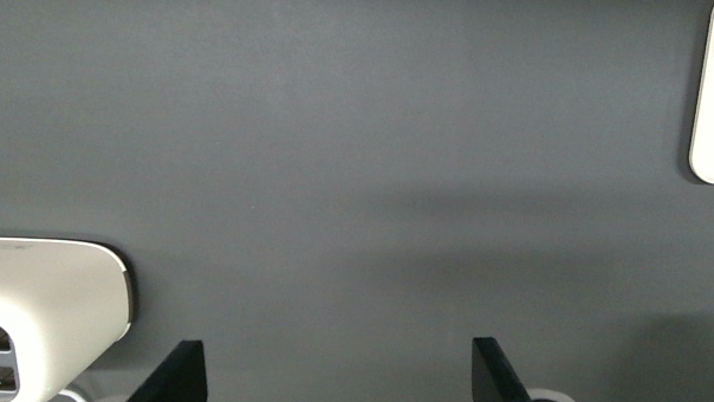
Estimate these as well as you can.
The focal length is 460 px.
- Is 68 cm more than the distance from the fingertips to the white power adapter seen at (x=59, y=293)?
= Yes.
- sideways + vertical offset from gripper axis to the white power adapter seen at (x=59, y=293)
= Left: 30.2 cm, down: 6.2 cm.
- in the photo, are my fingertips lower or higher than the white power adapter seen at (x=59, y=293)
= Lower.
